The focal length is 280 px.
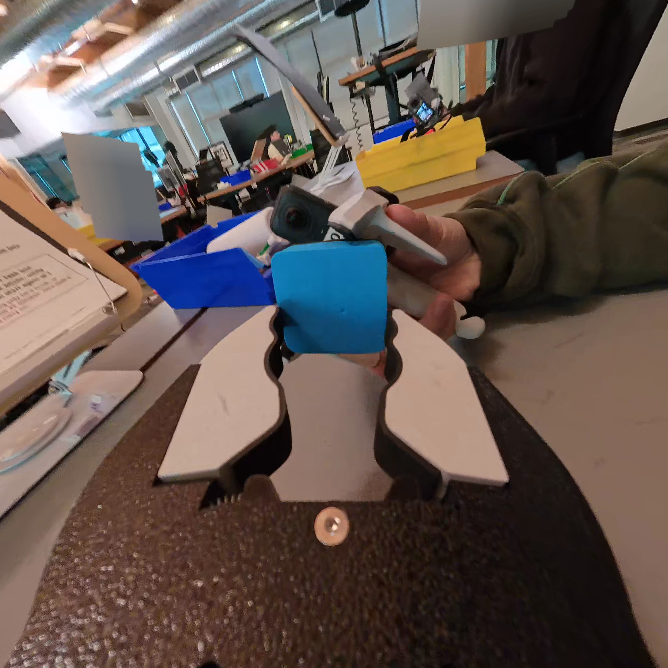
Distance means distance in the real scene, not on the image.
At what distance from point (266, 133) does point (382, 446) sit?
4.102 meters

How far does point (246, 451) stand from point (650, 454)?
0.214 metres

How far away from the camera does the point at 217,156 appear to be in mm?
3780

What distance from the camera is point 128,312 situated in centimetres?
34.2

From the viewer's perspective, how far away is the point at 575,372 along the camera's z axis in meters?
0.202

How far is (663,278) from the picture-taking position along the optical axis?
0.763 ft

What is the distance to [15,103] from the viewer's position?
484.5 cm

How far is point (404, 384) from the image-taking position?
83mm

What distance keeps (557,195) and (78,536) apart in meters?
0.335

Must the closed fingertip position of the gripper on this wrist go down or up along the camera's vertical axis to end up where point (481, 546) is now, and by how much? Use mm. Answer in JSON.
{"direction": "down", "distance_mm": 46}

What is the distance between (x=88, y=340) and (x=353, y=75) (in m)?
2.845

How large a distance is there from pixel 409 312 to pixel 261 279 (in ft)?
0.853

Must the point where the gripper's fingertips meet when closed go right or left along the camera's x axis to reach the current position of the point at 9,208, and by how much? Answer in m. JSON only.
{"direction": "left", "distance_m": 0.354}

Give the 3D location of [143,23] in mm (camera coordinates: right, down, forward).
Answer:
(-3048, -4959, 4476)

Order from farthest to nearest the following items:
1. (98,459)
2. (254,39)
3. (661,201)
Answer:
(254,39), (98,459), (661,201)

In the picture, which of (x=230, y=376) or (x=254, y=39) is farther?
(x=254, y=39)

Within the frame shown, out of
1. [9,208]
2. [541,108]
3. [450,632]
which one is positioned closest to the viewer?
[450,632]

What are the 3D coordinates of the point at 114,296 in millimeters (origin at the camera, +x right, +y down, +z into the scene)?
(-256, -44, 327)

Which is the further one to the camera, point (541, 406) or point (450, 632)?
point (541, 406)

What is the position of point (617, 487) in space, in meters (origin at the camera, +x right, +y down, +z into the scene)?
(0.147, 0.079, 0.145)

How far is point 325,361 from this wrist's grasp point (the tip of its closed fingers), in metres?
0.159

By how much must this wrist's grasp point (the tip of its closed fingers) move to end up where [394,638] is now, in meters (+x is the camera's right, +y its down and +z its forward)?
(0.009, 0.052, -0.105)

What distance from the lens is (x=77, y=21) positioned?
3008 mm

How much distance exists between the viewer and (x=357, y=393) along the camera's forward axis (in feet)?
0.815

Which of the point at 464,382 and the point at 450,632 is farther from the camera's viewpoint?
the point at 464,382

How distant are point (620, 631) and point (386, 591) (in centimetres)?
3.5

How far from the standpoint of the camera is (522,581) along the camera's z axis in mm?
43
